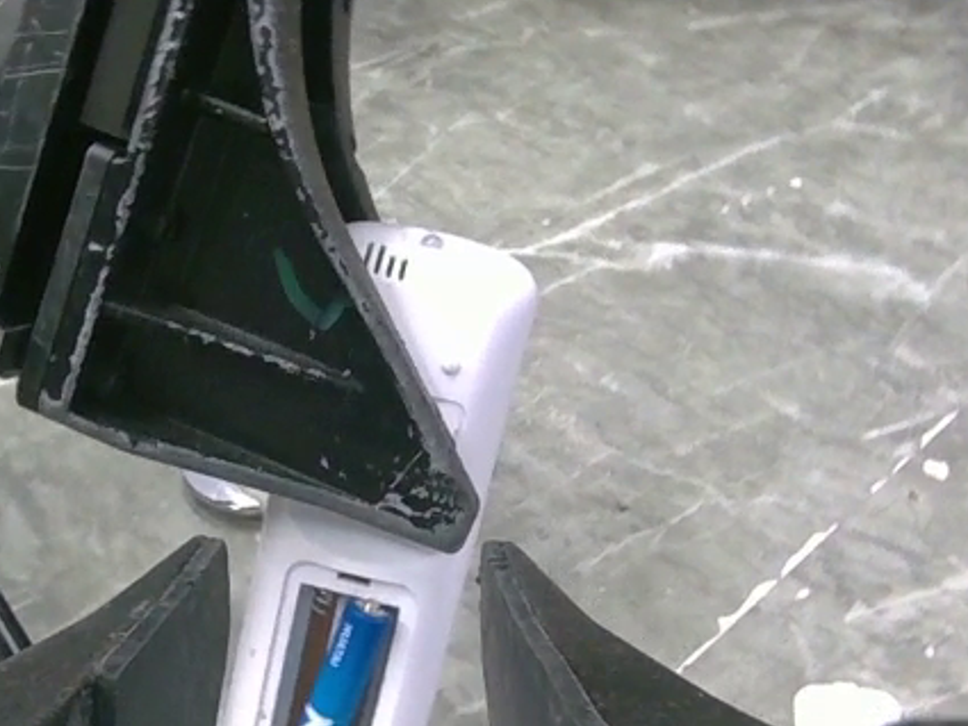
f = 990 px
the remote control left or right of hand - right
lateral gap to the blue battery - left 4 mm
